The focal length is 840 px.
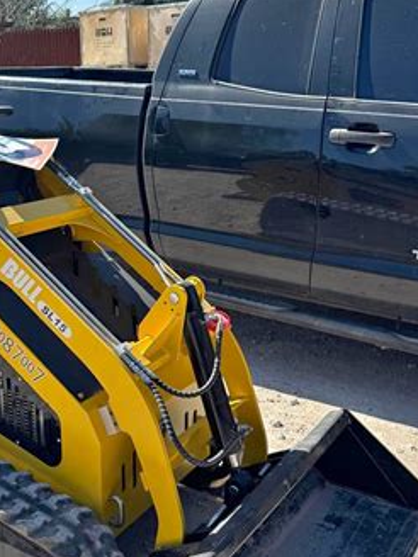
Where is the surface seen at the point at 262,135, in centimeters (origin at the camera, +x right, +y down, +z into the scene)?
(28, -77, 453)

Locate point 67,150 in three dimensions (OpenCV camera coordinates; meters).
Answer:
(-0.91, -0.82, 5.36)

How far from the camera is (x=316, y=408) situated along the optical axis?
14.3 ft

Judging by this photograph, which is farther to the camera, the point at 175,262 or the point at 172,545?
the point at 175,262

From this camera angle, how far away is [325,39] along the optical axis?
4410mm

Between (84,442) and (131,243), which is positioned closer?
(84,442)

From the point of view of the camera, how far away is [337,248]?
14.3 feet

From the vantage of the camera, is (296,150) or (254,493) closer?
(254,493)

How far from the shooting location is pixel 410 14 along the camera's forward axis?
4188mm

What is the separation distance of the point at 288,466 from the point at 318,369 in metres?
2.06

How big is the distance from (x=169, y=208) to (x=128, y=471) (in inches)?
96.9

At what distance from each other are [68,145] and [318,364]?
2.08 m

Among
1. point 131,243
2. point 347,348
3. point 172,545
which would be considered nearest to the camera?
point 172,545

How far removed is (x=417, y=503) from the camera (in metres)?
3.28

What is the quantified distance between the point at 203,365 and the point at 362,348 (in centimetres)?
260

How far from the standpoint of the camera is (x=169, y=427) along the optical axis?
2.51 metres

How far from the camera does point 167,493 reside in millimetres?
2498

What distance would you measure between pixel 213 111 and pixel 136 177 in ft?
2.24

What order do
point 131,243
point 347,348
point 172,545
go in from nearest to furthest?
point 172,545 → point 131,243 → point 347,348

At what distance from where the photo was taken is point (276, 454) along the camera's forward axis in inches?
120

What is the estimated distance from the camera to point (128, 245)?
10.6ft

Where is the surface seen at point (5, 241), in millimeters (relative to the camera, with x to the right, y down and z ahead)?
(-658, -118, 2689)

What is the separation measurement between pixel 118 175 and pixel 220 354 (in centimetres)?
267
